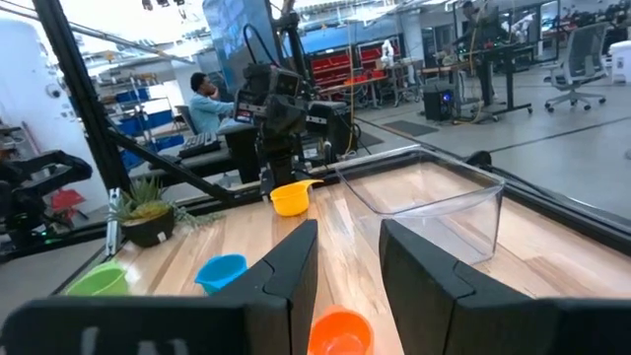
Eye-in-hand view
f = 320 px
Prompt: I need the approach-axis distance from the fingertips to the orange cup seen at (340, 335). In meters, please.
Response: About 0.137 m

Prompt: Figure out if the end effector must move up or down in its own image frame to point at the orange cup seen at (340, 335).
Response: Down

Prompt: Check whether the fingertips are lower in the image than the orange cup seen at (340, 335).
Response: No

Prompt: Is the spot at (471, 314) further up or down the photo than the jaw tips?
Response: Down

